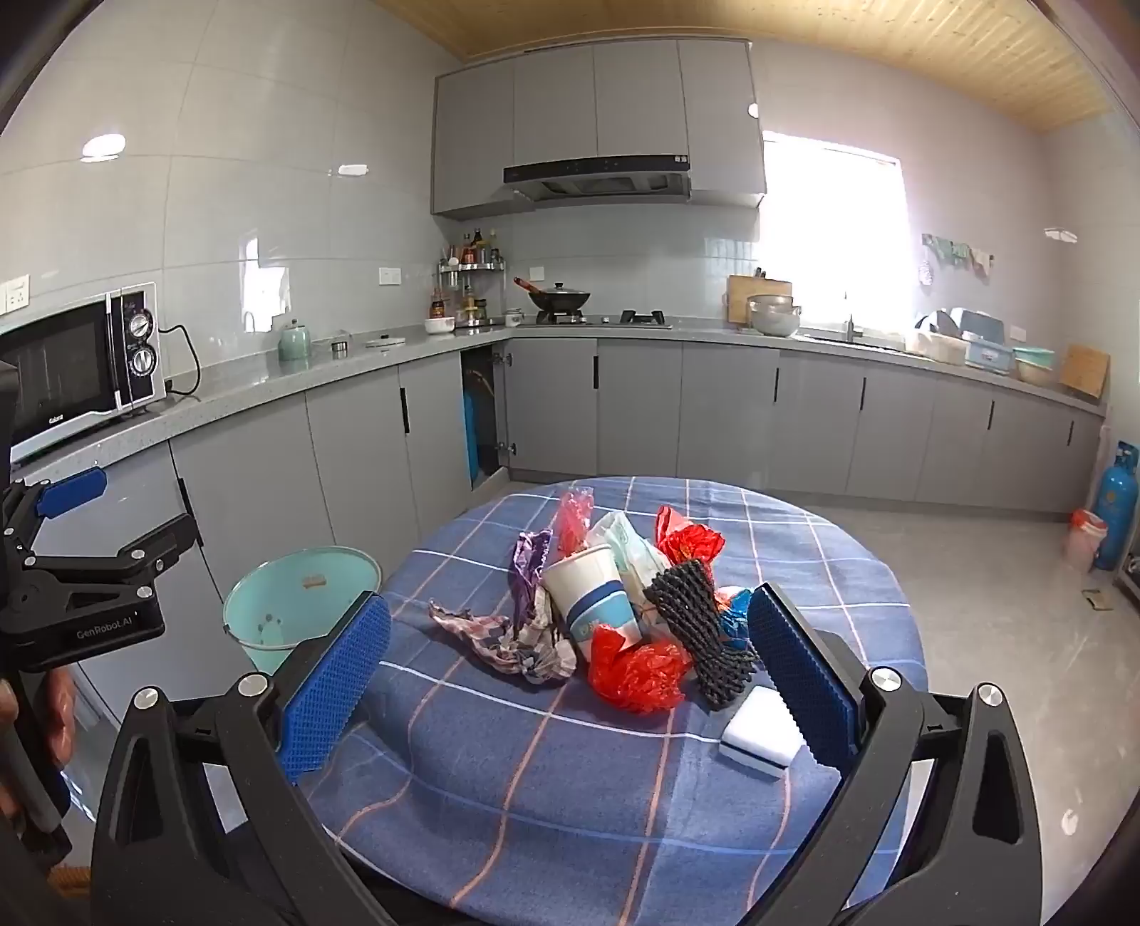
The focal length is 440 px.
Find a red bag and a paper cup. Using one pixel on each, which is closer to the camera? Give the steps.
Red bag: pixel (639, 679), depth ~ 28.2 cm
Paper cup: pixel (583, 583), depth ~ 34.1 cm
Compare the depths: 28.2 < 34.1
Answer: red bag
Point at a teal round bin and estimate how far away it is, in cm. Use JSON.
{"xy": [291, 599], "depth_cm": 53.1}
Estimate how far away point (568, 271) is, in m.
2.362
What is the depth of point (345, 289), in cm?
166.1
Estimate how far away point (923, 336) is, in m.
1.530
